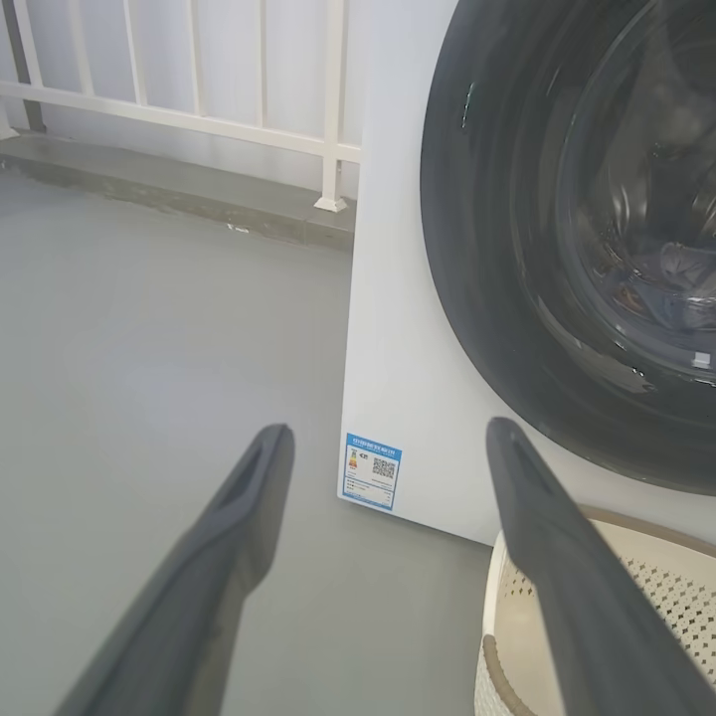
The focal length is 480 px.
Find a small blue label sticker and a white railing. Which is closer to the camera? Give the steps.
Small blue label sticker: at (372, 469), depth: about 57.5 cm
White railing: at (168, 117), depth: about 123.3 cm
Compare the depths: 57.5 < 123.3
Answer: small blue label sticker
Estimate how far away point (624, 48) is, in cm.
30.9
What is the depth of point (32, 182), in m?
1.404
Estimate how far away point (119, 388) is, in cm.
76.3
